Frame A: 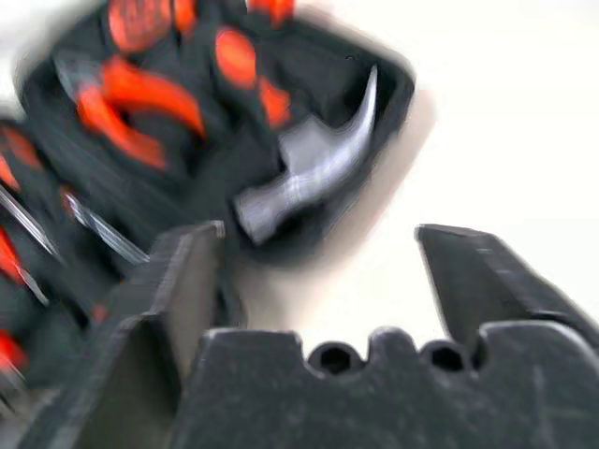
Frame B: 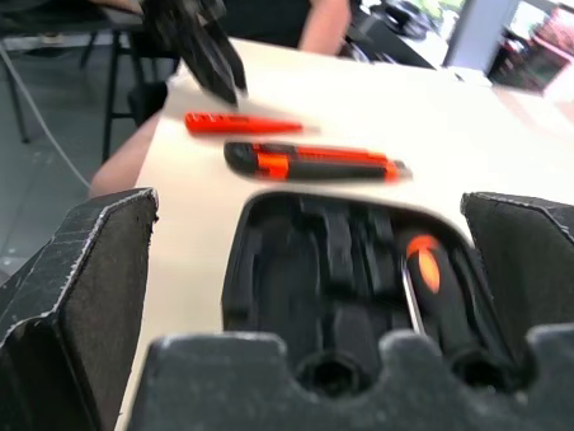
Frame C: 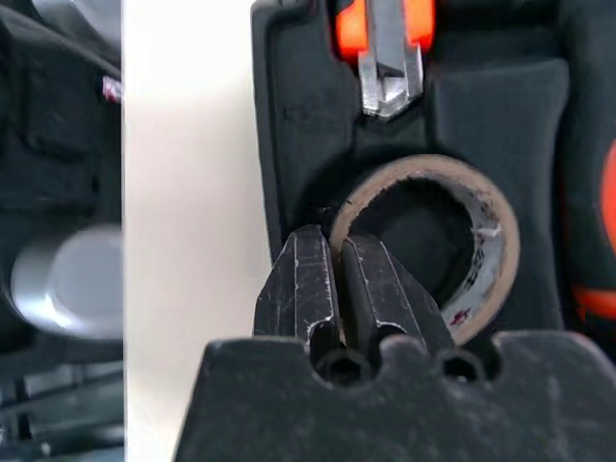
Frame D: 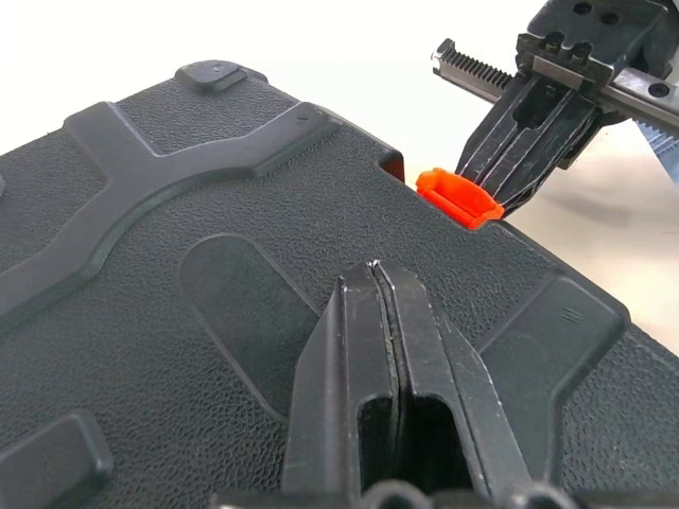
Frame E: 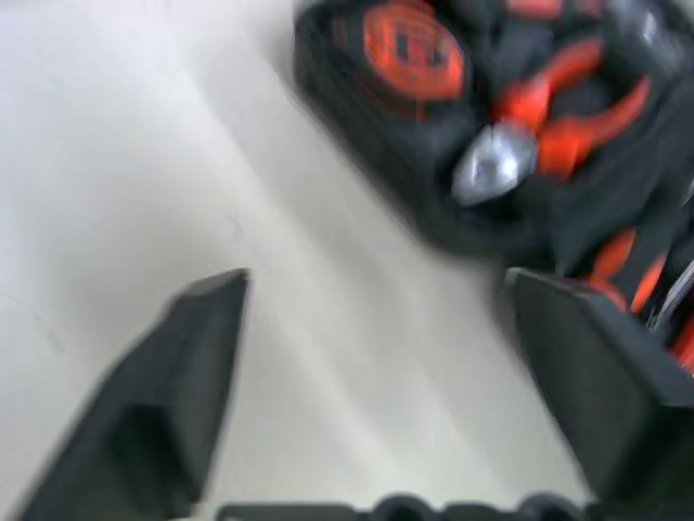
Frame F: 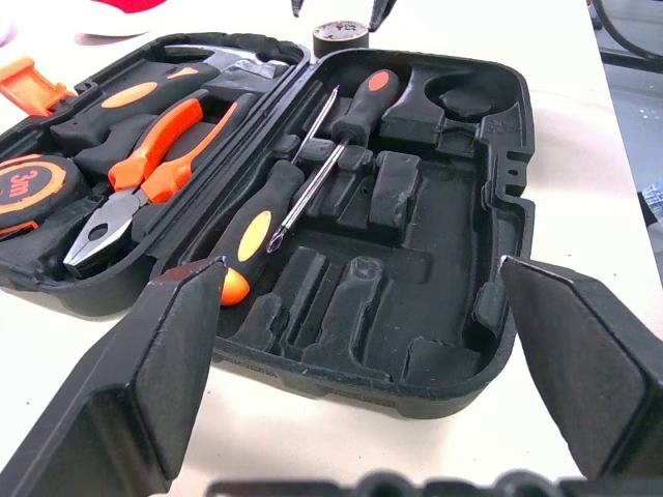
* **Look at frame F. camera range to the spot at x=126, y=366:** 6.0 centimeters.
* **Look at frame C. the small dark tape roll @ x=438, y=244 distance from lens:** 10.8 centimeters.
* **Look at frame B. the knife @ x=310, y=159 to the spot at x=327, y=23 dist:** 71.9 centimeters.
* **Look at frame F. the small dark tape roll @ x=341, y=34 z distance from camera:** 33.6 centimeters.
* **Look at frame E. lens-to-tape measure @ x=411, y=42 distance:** 18.3 centimeters.
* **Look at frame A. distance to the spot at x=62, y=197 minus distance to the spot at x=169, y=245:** 12.1 centimeters.
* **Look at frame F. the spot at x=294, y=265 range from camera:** 17.7 centimeters.
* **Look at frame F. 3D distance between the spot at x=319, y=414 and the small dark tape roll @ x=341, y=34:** 30.4 centimeters.
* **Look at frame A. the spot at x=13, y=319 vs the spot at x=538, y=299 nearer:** The spot at x=538, y=299.
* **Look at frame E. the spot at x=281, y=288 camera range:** 14.6 centimeters.
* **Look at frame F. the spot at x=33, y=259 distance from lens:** 17.1 centimeters.
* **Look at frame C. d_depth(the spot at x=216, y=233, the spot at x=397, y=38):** 2.3 centimeters.
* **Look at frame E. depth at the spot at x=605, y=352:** 6.8 centimeters.
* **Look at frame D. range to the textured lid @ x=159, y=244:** 11.2 centimeters.
